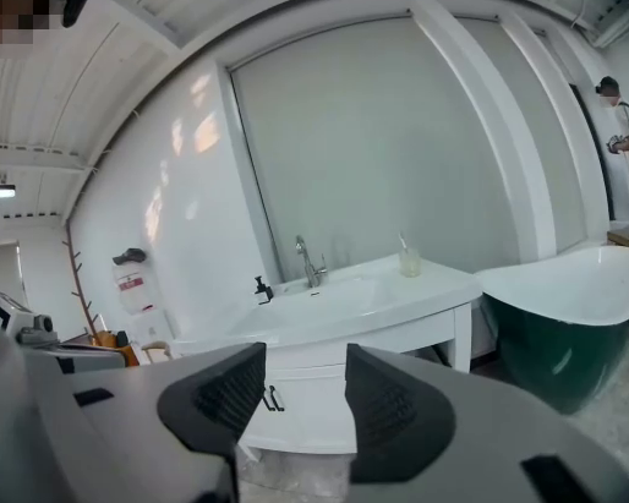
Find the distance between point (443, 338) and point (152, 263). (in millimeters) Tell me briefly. The vector from point (443, 338) to point (152, 263) has a length of 1859 mm.
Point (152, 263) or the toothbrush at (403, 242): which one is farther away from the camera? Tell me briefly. From the camera's viewpoint, the farther of point (152, 263) and the toothbrush at (403, 242) is point (152, 263).
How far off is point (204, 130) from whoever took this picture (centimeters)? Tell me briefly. Seen from the camera, point (204, 130) lies at a depth of 99.4 cm.
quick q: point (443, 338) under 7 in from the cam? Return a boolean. false
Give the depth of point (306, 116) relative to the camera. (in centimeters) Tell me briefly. From the viewpoint of this photo, point (306, 116) is 102.8 cm away.
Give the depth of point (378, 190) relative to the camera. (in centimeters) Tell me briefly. The distance from the camera to point (378, 190) is 98.7 cm.
